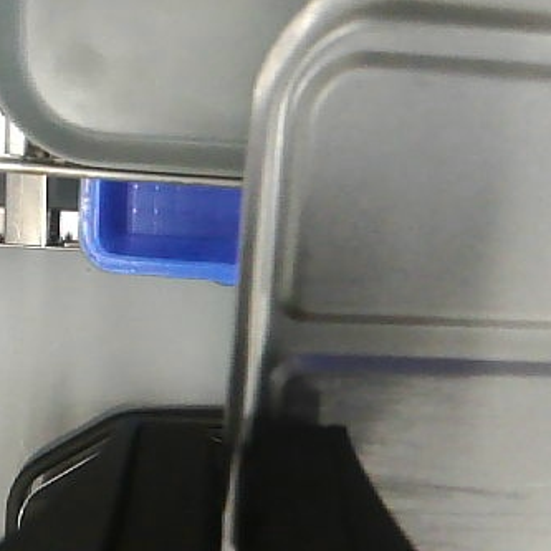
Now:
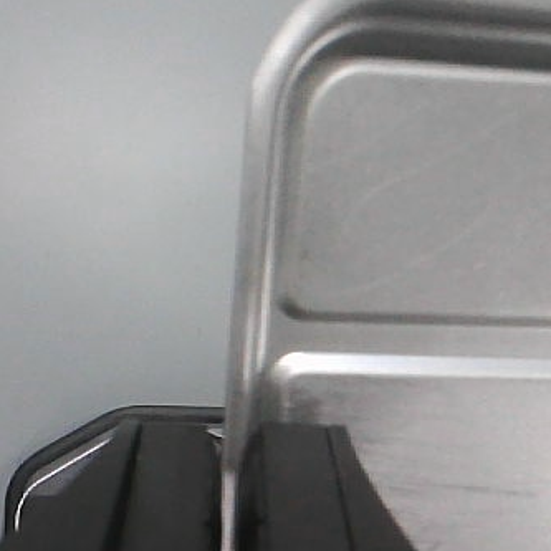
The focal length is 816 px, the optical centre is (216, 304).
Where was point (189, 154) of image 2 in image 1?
hidden
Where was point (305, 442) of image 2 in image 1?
on the gripper
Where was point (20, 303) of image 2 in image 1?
[20, 307]
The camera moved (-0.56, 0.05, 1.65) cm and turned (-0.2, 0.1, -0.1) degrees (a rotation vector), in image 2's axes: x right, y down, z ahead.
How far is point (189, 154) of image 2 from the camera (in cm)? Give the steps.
Match in image 1: hidden, so can't triangulate
Estimated depth: about 106.9 cm
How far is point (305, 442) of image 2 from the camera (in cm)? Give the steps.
Match in image 1: it moves with the camera, so can't triangulate
Estimated depth: about 11.3 cm
